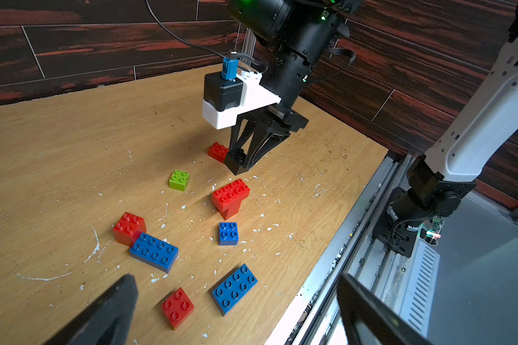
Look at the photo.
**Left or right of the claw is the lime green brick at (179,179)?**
Left

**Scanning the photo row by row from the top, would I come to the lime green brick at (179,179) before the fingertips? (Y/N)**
Y

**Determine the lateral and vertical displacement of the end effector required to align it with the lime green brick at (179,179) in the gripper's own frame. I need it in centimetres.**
Left 10.0 centimetres, down 11.3 centimetres

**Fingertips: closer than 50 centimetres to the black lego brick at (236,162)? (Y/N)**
Y

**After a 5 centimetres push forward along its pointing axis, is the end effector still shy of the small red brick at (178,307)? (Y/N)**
Y

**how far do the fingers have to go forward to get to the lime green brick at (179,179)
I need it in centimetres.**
28.3 centimetres

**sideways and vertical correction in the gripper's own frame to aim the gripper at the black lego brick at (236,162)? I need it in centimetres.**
Right 0.8 centimetres, down 4.6 centimetres

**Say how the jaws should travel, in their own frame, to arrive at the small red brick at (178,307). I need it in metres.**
Left 0.069 metres, down 0.185 metres, forward 0.098 metres

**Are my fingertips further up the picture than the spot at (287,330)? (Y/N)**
Y

